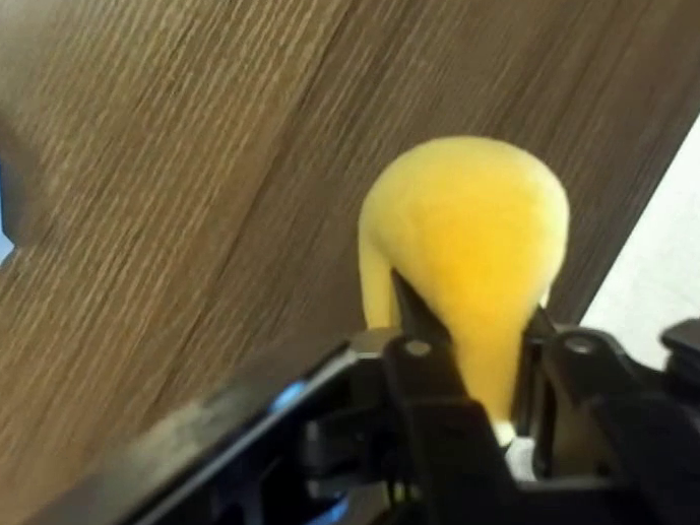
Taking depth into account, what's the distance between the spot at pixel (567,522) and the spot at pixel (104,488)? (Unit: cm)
5.8

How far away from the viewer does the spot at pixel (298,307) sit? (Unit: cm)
29.6

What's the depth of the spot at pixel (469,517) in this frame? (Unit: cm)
8.4

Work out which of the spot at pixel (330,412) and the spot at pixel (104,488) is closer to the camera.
spot at pixel (104,488)

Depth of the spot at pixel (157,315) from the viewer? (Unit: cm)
28.4

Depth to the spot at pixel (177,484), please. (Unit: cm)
9.5

